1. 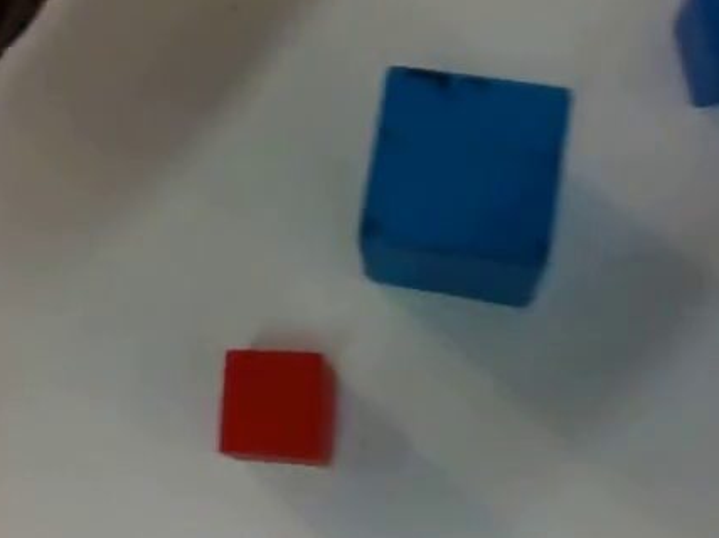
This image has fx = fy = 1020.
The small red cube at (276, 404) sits 28.1 cm from the camera.
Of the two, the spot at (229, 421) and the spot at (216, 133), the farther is the spot at (216, 133).
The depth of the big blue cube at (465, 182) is 27.6 cm.
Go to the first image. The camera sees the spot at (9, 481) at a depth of 30.7 cm.
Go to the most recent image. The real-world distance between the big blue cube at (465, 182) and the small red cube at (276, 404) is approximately 7.9 cm.
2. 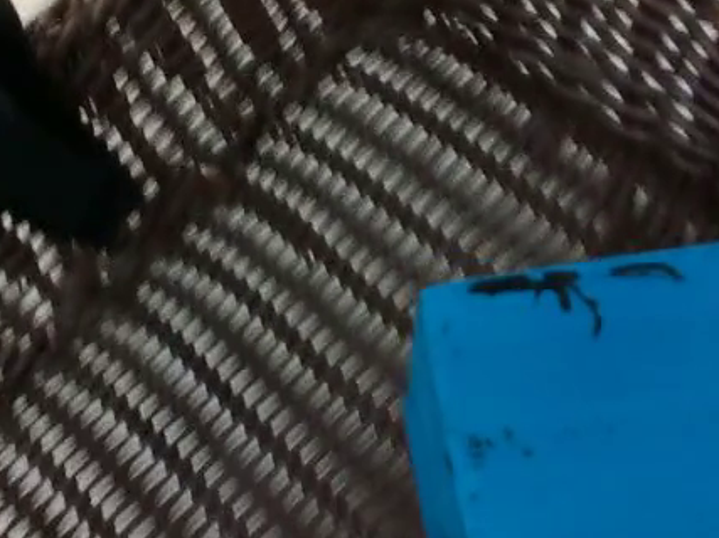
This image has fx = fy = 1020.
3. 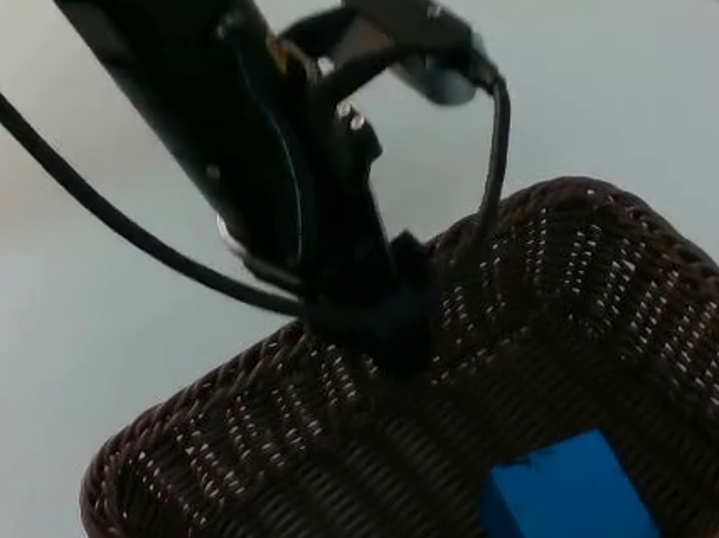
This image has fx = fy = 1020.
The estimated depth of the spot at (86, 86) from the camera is 65.9 cm.
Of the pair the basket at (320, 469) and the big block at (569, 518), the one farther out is the basket.
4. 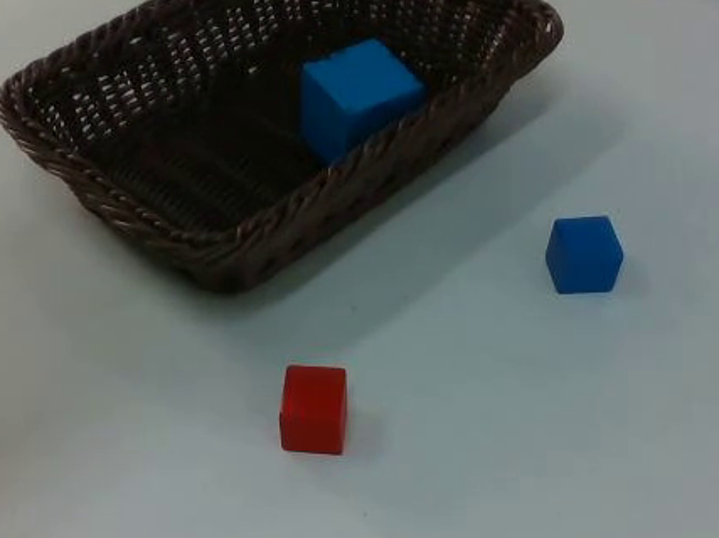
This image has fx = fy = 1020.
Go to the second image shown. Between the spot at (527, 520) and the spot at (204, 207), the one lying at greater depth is the spot at (204, 207).
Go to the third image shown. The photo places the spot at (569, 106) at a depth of 63.7 cm.
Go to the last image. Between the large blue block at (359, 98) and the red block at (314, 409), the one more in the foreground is the red block.
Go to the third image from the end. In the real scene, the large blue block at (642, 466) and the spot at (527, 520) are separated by 1.4 cm, point to point.
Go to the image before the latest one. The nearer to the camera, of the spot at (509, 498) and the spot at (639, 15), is the spot at (509, 498).
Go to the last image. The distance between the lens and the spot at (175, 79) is 63.3 cm.
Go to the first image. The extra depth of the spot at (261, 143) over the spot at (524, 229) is 6.4 cm.
